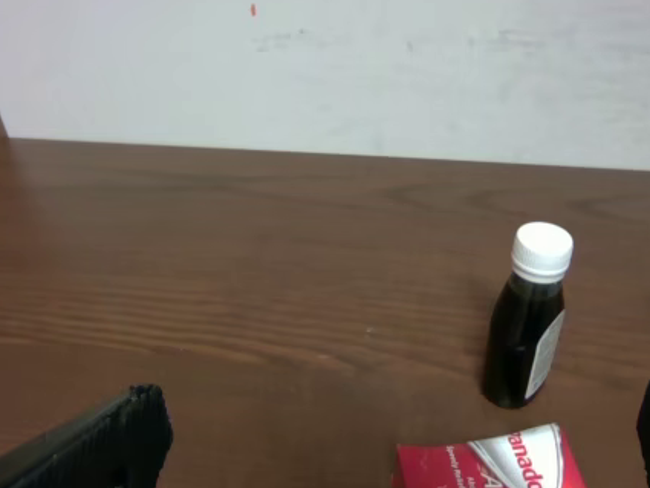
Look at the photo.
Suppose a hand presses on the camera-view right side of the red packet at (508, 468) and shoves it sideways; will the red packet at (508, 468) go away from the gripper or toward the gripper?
toward the gripper

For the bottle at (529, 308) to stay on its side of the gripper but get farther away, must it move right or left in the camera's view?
right

